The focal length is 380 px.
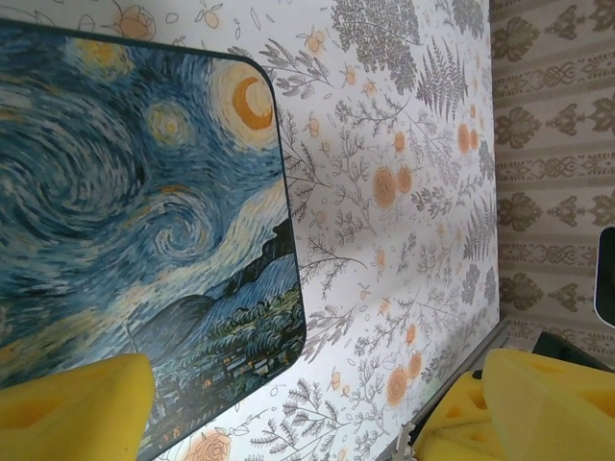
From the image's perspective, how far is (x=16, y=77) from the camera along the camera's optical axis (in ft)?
0.294

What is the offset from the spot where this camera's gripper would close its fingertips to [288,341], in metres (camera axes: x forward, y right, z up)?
(0.067, -0.011, -0.013)

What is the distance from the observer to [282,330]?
0.517ft

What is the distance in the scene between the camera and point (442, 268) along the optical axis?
18.02 inches

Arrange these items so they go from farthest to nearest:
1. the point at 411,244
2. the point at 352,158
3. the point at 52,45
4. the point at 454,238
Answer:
1. the point at 454,238
2. the point at 411,244
3. the point at 352,158
4. the point at 52,45

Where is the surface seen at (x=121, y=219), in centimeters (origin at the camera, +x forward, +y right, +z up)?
(10.8, -5.5, 0.3)

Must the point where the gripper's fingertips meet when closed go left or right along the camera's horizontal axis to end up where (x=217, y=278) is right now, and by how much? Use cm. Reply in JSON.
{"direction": "left", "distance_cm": 3.5}

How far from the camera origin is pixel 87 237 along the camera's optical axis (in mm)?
102

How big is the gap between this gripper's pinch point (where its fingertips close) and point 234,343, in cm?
5.5

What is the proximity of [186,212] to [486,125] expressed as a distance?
0.566m

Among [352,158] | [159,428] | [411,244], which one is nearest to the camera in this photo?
[159,428]

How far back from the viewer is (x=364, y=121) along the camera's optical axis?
1.084 ft

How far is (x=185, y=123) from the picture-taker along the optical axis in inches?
4.83

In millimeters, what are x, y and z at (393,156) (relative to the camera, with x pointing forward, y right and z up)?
(367, 81, 74)

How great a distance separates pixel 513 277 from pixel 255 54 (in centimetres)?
60.0

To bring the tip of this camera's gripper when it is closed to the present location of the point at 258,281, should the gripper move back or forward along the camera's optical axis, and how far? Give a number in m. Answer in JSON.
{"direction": "forward", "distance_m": 0.053}

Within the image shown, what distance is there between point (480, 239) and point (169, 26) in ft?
1.662

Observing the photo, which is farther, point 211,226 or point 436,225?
point 436,225

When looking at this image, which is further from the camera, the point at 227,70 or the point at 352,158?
the point at 352,158

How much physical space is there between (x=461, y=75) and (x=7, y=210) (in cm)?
53.0

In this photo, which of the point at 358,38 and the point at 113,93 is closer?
the point at 113,93

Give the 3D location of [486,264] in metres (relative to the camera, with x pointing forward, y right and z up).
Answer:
(0.582, 0.275, -0.052)

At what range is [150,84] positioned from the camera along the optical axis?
4.47 inches

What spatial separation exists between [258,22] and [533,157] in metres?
0.543

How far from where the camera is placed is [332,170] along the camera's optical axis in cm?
29.7

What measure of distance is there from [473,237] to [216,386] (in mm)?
485

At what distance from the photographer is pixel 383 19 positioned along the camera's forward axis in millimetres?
351
